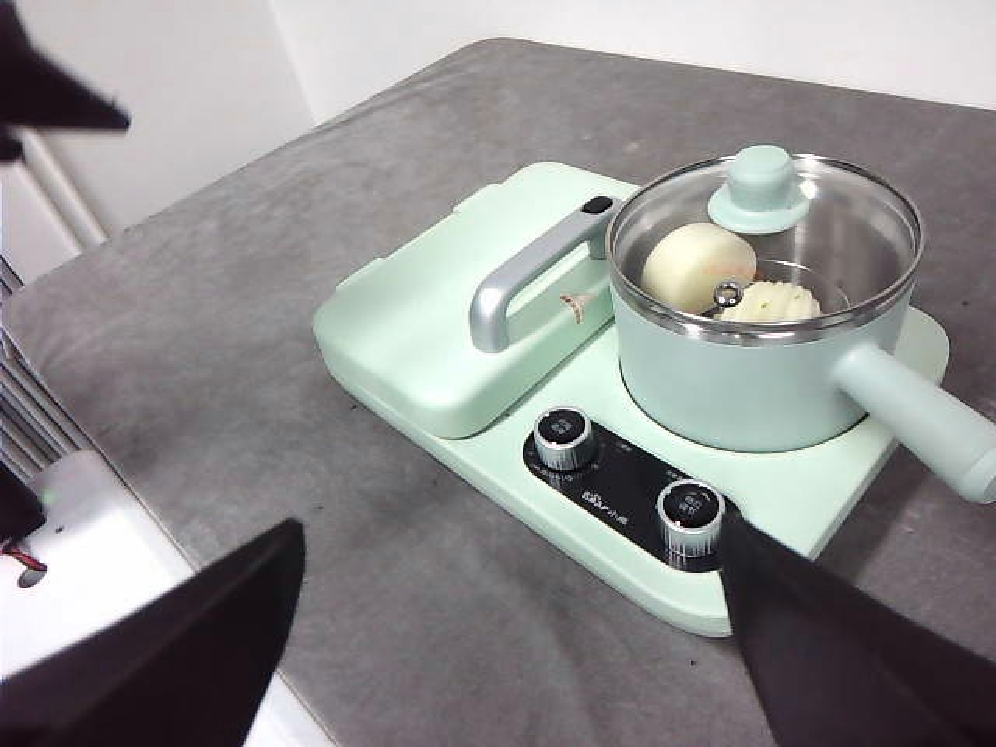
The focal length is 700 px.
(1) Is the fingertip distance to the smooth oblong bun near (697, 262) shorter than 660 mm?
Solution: Yep
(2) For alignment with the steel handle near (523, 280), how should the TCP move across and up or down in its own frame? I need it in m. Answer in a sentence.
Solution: The gripper should go 0.008 m to the right and 0.030 m down.
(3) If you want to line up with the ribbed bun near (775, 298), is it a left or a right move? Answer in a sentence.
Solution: From the hand's current position, the ribbed bun near (775, 298) is to the right.
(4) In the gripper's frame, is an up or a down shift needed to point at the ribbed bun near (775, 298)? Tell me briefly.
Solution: It's down in the gripper's frame.
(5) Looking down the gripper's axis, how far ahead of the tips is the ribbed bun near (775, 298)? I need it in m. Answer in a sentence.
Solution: Measured along the approach axis, the fingertips are short of the ribbed bun near (775, 298) by 0.248 m.
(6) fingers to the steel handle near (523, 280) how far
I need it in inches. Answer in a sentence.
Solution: The Euclidean distance from the gripper fingertips to the steel handle near (523, 280) is 12.3 in.
